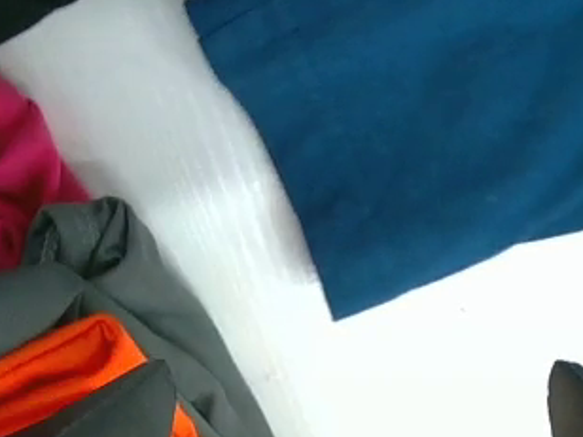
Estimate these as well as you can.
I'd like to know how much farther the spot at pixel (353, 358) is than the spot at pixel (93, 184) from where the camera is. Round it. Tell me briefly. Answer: It's 0.04m deeper.
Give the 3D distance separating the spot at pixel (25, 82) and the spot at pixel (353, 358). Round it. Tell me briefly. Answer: About 0.15m, straight-line.
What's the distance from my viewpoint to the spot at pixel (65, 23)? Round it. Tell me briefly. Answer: The spot at pixel (65, 23) sits about 0.23m away.
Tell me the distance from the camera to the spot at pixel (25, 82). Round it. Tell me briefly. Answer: Around 0.23m.
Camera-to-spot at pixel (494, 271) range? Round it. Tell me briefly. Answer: It's roughly 0.28m from the lens.
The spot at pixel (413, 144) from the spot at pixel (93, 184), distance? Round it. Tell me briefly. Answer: Roughly 0.11m.
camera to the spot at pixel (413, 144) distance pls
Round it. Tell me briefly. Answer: Approximately 0.25m.
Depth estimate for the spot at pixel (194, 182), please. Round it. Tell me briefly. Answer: 0.25m from the camera.
